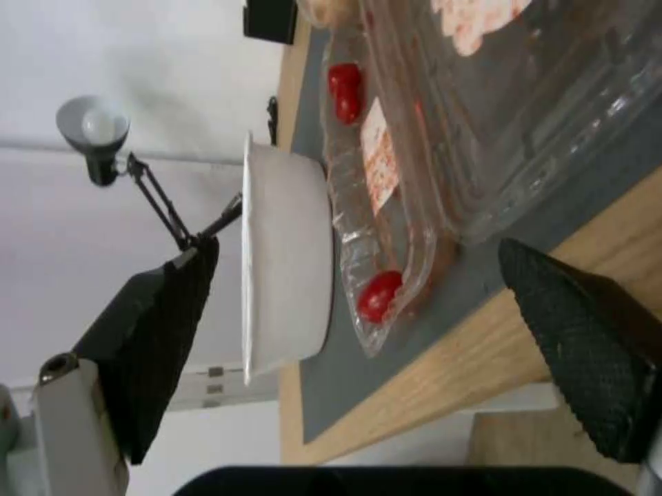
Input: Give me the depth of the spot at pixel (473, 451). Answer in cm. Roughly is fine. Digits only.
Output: 128
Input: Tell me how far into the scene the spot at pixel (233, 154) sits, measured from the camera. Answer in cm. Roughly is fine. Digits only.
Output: 106
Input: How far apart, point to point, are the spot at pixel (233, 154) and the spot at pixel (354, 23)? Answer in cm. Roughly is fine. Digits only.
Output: 83
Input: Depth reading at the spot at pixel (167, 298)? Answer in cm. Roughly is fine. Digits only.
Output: 9
